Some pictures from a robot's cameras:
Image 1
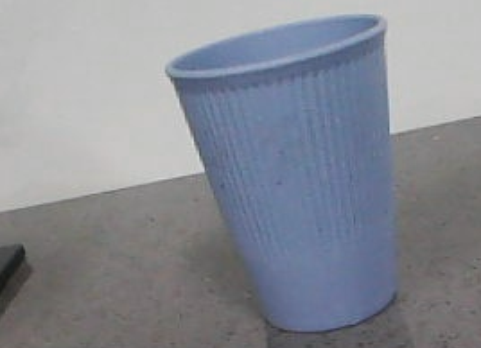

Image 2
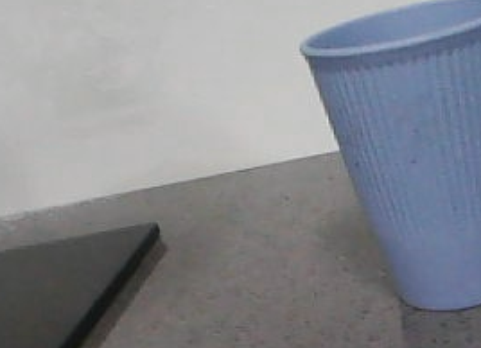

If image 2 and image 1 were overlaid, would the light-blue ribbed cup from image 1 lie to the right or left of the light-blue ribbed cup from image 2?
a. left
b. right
a
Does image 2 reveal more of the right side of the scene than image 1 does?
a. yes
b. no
b
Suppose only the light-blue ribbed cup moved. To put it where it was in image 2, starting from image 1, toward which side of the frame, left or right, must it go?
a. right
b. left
a
